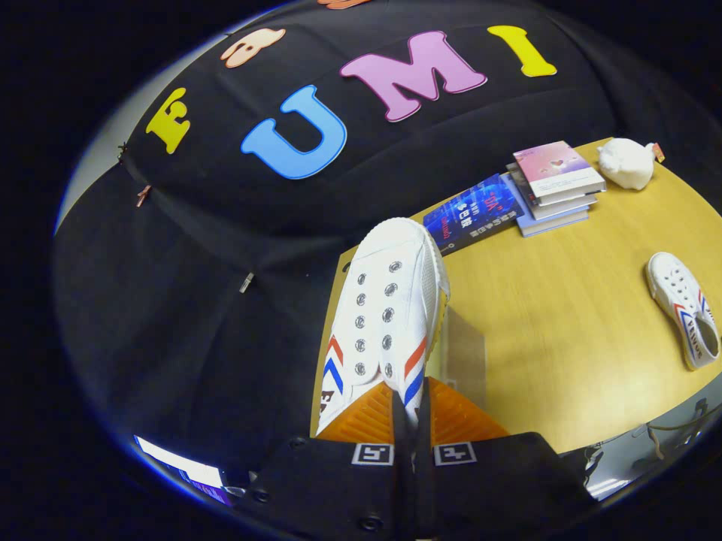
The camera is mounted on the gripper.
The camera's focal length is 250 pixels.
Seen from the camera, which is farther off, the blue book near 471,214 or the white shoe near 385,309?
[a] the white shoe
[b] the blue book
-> b
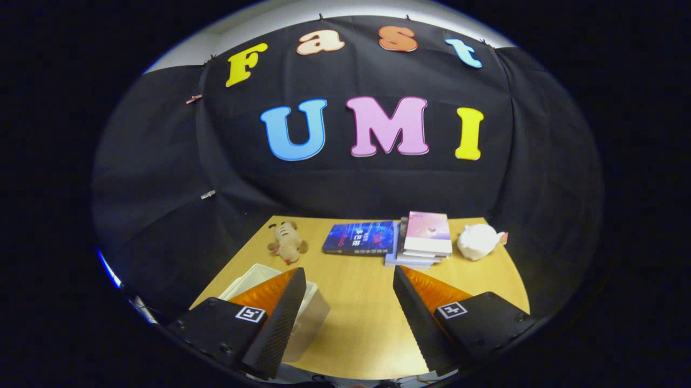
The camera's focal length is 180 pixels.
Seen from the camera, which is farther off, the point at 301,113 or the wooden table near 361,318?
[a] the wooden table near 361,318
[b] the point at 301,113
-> b
